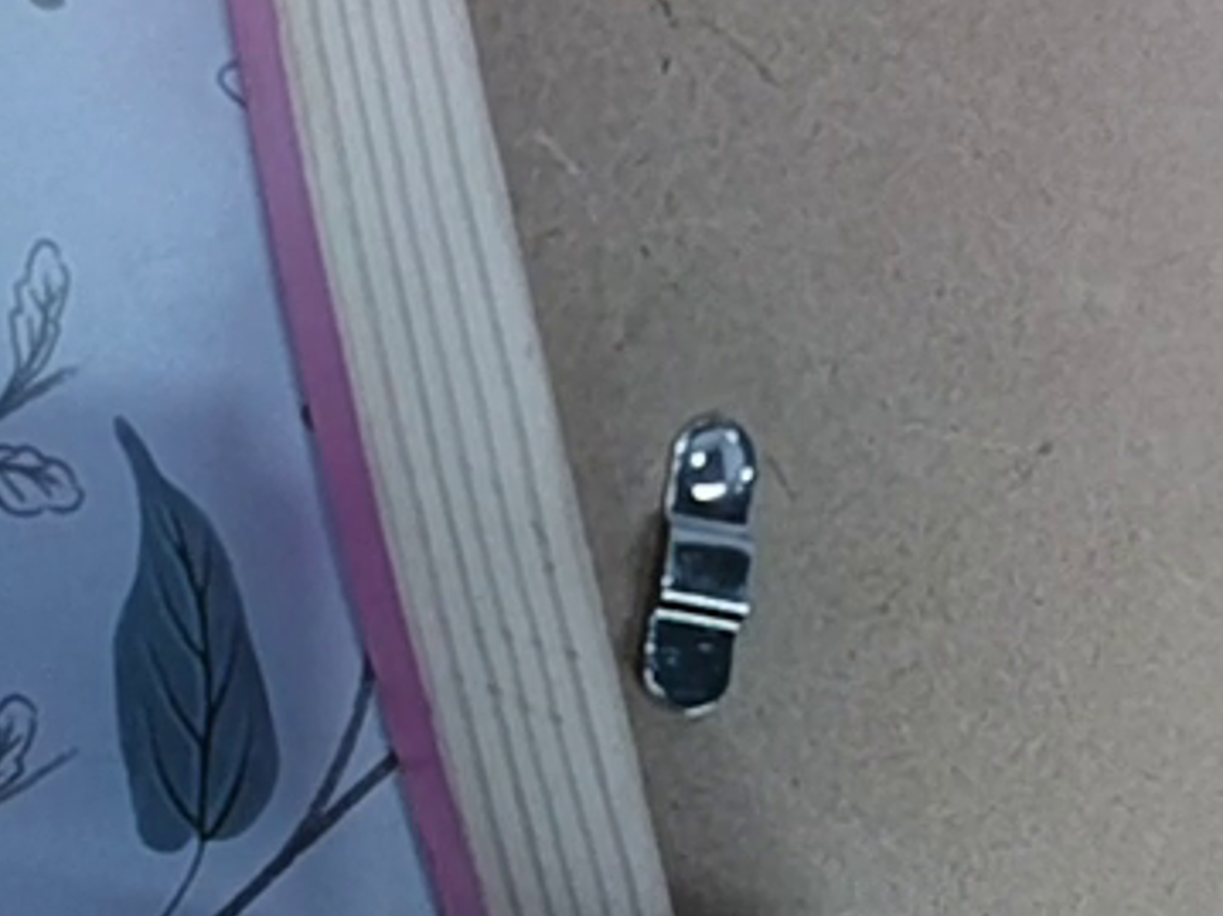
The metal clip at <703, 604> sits 0.10 m from the camera.
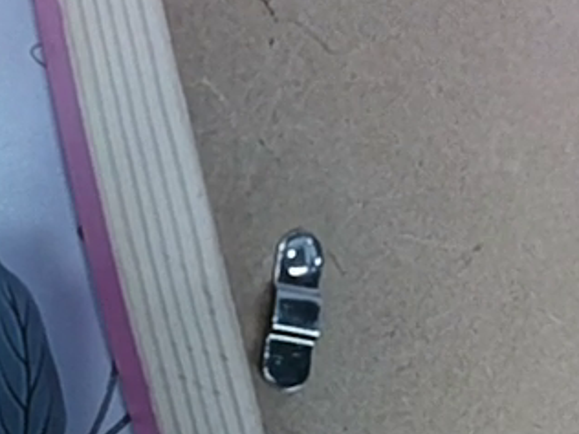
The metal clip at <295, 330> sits 0.09 m from the camera.
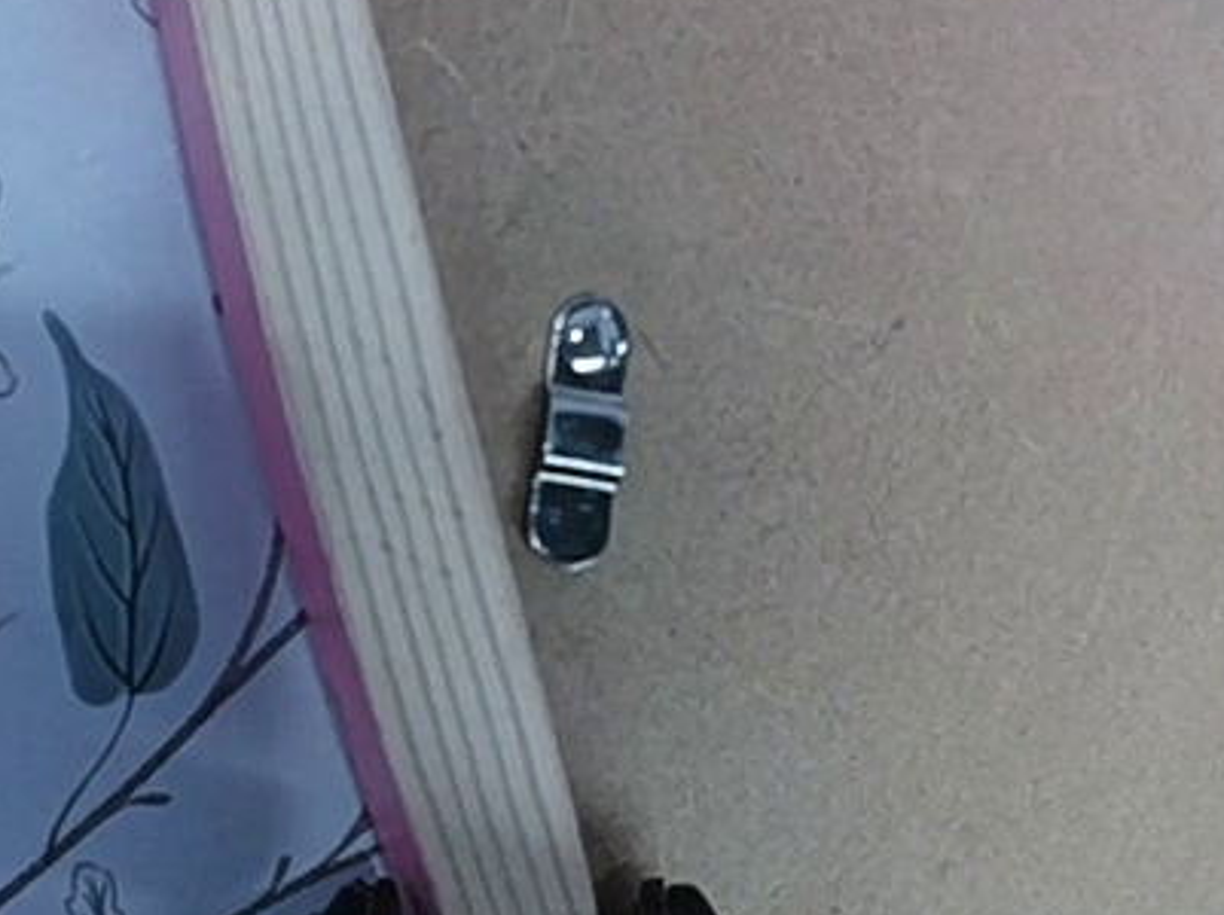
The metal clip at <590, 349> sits 0.09 m from the camera.
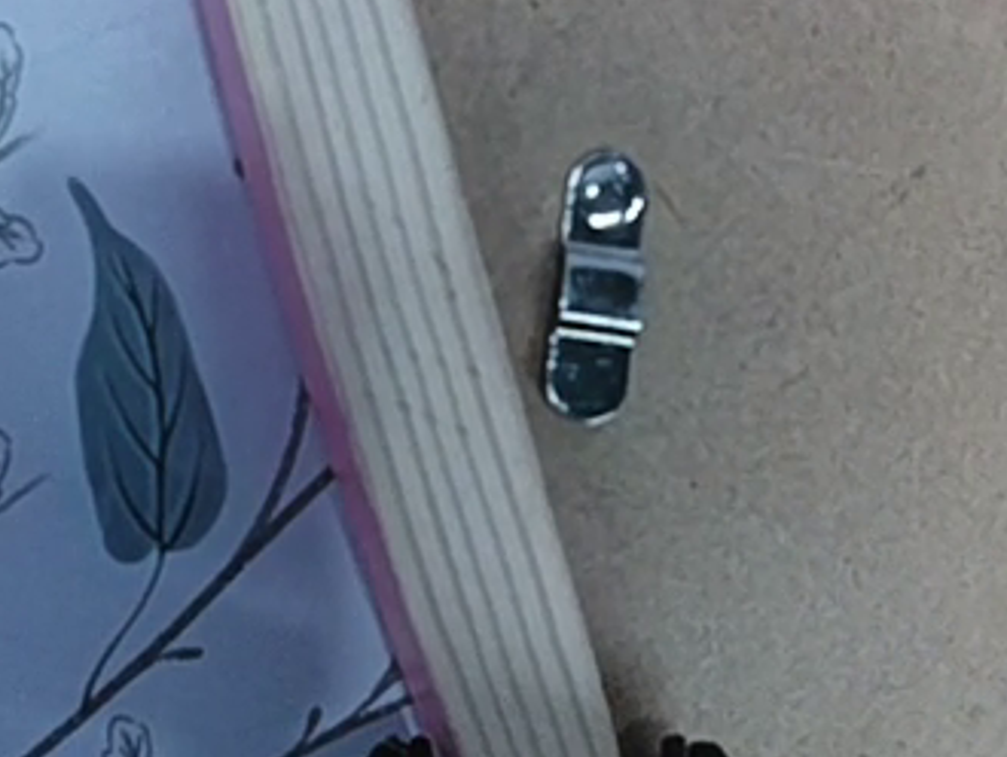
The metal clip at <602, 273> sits 0.09 m from the camera.
